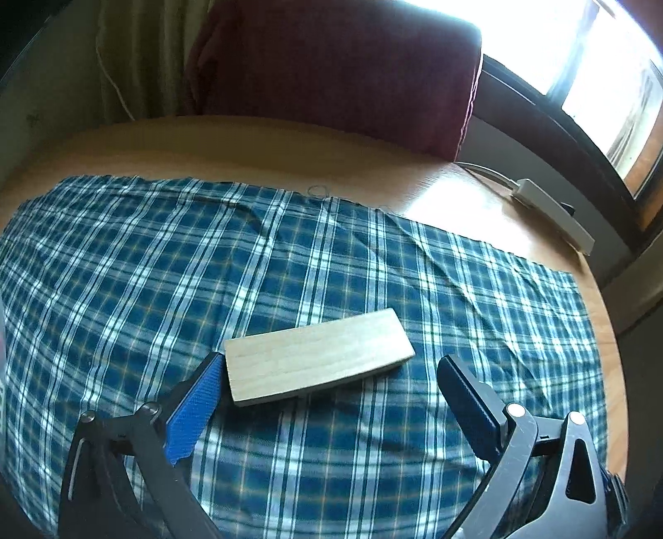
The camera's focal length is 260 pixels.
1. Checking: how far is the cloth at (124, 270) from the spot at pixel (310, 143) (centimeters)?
Estimated: 20.2 cm.
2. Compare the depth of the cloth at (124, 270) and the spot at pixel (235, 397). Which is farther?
The cloth at (124, 270) sits farther back.
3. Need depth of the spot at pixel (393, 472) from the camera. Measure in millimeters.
The spot at pixel (393, 472) sits about 84 mm away.
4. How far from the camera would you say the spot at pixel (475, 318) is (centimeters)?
13.7 cm or so.
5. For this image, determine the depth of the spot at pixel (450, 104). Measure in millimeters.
About 238 mm from the camera.
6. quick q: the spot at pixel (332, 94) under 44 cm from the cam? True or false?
True
